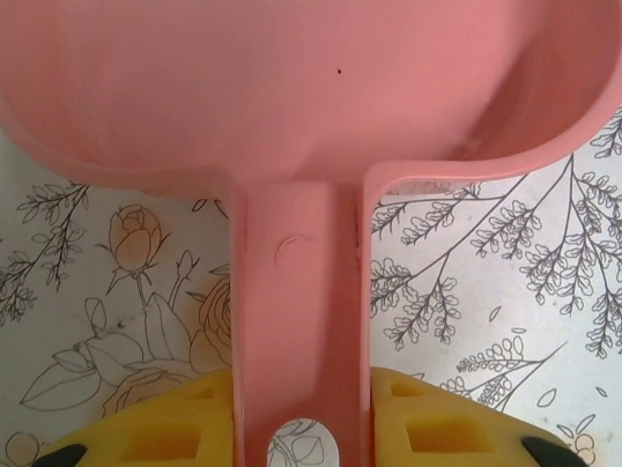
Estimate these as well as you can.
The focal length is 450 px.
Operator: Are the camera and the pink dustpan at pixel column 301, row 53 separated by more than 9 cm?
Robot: Yes
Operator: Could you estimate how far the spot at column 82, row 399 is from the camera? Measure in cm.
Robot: I'd say 13.0 cm.
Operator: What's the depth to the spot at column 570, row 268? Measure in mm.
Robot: Approximately 125 mm.
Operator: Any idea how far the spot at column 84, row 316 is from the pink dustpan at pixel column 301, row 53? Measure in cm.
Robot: 9.7 cm
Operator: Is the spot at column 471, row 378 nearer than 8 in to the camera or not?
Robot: Yes
